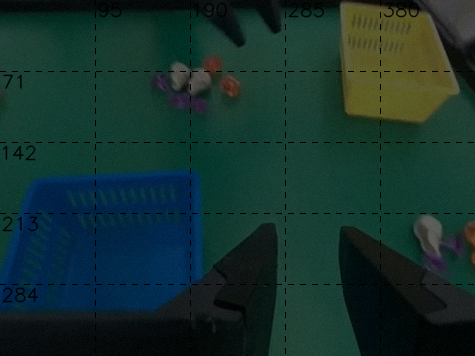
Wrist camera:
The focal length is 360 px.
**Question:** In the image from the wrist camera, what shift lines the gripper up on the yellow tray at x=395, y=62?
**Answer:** Right: 15.1 centimeters and up: 3.7 centimeters.

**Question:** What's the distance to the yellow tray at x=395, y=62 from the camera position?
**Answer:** 48.1 centimeters.

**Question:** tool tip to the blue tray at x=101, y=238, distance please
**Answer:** 22.8 centimeters.

